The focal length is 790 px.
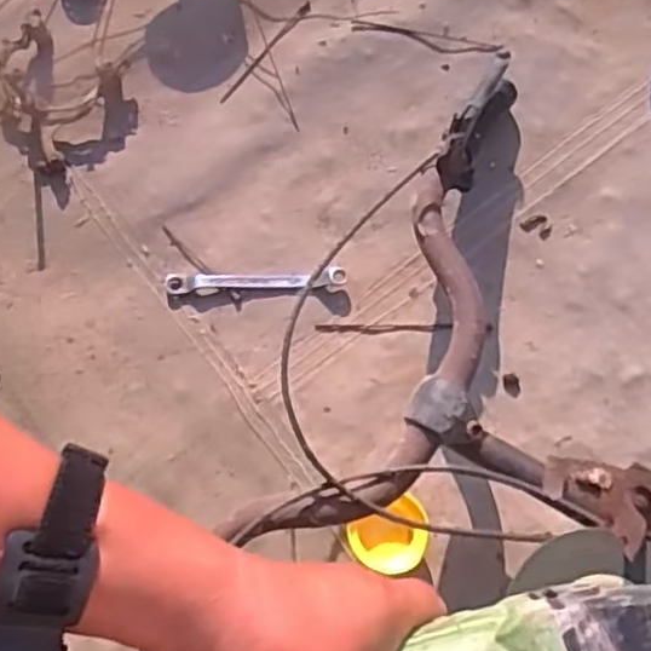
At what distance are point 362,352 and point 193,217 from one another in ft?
0.568

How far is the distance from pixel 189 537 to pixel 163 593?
25 mm

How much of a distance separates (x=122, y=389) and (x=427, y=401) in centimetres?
23.3

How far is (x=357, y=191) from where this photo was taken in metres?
0.641

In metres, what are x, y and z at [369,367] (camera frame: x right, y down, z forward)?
(0.031, 0.029, 0.606)

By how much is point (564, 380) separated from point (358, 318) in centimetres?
15.9

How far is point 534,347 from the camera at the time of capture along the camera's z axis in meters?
0.619

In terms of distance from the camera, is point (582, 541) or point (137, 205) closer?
point (582, 541)

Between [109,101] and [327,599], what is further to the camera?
[109,101]

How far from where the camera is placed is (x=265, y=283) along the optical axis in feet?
2.008

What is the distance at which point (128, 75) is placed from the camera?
0.645m

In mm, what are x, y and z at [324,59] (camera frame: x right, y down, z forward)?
(-1, -230, 661)

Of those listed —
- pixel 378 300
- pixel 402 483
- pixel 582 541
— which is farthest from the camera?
pixel 378 300

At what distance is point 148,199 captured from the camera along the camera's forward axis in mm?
626

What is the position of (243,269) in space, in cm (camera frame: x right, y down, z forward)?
(-6.6, -4.6, 61.3)

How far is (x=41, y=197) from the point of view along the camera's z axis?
624 mm

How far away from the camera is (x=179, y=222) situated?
2.047 ft

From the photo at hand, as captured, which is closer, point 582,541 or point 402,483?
point 582,541

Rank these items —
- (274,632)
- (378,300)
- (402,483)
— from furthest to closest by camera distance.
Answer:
(378,300)
(402,483)
(274,632)

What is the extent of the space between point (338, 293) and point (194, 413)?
0.472ft

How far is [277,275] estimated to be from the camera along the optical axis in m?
0.613

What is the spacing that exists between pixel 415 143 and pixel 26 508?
0.457 m

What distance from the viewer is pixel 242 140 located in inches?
25.26
